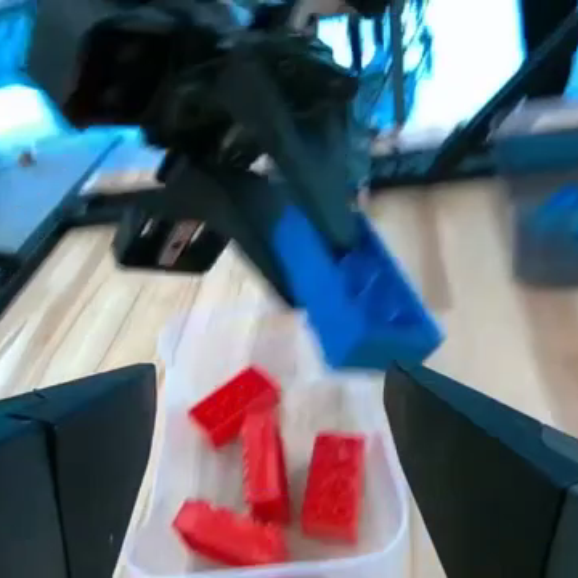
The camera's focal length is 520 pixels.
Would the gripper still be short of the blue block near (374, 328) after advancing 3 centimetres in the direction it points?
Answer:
Yes.
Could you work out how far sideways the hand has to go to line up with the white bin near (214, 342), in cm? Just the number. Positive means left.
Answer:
+1.9
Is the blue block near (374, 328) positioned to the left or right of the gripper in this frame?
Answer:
right
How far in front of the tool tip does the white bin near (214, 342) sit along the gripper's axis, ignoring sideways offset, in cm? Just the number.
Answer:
34.3
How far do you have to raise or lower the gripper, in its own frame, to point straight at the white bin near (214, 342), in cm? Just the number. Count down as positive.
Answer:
+15.2
